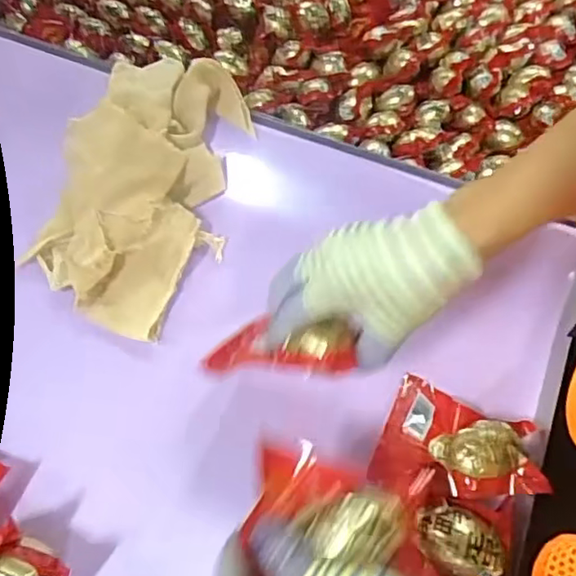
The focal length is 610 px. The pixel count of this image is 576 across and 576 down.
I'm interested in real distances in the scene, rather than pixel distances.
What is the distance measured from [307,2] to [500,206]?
2.095ft

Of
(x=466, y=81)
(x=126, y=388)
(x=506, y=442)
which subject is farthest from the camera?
(x=466, y=81)

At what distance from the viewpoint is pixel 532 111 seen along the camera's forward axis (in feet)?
2.64

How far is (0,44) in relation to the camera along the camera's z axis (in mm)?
587

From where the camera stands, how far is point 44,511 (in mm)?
445

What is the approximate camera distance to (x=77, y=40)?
2.799 ft

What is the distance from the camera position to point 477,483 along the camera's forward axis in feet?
1.40

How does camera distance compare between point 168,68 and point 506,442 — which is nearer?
point 506,442

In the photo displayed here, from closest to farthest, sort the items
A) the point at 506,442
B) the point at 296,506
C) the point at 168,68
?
1. the point at 296,506
2. the point at 506,442
3. the point at 168,68

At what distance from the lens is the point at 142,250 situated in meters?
0.50

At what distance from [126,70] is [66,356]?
26.1cm

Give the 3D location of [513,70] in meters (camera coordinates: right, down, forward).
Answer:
(0.312, -0.301, 0.838)

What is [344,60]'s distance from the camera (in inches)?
33.94

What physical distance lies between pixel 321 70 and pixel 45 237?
1.629ft

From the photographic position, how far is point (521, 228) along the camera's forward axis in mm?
350

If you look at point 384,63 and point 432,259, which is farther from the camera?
point 384,63

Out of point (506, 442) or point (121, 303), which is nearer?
point (506, 442)

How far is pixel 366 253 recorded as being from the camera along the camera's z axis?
364 millimetres

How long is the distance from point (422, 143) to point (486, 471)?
502 mm

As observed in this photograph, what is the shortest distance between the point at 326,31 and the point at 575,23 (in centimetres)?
36.0

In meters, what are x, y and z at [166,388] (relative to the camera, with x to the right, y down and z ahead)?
(-0.099, 0.081, 0.489)

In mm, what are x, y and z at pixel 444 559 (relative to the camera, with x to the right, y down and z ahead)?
(106, 184, 411)

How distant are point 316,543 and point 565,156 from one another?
252 mm
